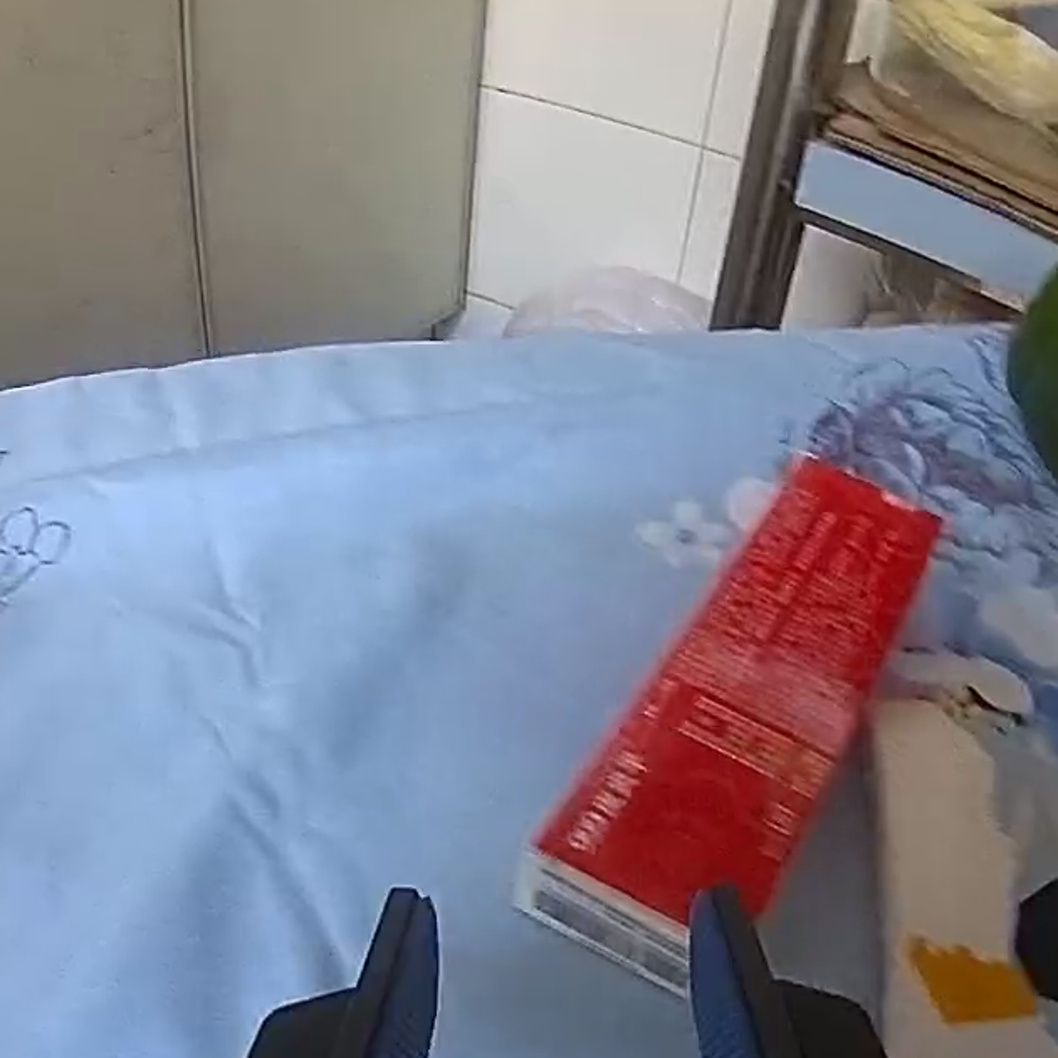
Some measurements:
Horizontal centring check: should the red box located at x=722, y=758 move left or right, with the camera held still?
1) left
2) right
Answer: 1
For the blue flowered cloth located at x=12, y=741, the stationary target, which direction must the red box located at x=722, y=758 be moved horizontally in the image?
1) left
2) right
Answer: 1
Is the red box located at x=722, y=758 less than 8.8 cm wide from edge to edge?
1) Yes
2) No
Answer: 1
